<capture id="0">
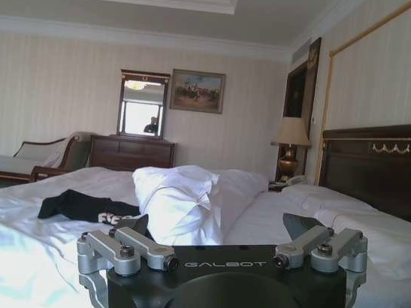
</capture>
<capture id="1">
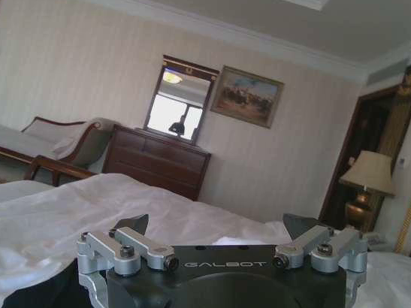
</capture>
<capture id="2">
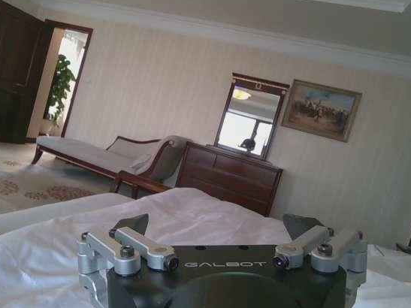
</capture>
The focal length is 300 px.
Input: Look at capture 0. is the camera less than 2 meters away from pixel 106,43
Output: no
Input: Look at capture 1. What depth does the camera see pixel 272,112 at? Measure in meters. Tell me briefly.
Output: Pixel 272,112 sits about 3.73 meters away.
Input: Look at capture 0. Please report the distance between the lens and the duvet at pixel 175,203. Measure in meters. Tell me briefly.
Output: About 0.92 meters.
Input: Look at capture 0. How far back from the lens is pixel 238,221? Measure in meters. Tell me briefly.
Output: Pixel 238,221 sits about 1.51 meters away.
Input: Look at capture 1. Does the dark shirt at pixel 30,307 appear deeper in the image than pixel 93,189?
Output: no
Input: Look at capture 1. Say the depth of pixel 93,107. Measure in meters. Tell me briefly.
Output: I'd say 3.76 meters.
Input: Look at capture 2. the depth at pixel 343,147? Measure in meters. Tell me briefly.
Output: It's about 3.51 meters away.
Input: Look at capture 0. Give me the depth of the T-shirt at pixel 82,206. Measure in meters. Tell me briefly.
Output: I'd estimate 1.20 meters.
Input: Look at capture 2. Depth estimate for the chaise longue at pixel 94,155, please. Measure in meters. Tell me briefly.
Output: The chaise longue at pixel 94,155 sits about 3.64 meters away.
